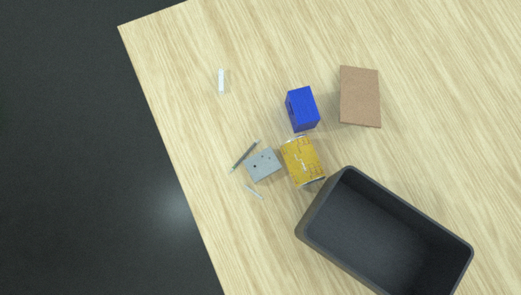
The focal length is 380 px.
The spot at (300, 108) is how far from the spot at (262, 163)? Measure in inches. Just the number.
6.0

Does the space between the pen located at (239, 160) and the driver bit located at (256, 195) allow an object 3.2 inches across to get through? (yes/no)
no

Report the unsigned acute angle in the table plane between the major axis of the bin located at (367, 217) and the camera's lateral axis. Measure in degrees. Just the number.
35

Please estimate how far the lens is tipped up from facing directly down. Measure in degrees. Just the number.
13

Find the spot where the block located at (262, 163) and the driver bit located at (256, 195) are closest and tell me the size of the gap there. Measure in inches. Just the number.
0.5

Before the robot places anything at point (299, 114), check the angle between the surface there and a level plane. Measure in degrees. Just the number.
1

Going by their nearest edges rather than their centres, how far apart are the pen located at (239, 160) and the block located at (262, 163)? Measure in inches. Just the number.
0.2

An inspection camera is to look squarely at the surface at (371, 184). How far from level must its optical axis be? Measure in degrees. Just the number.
1

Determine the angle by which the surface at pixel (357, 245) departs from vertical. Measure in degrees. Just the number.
90

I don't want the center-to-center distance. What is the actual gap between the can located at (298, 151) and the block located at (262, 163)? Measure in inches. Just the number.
0.4

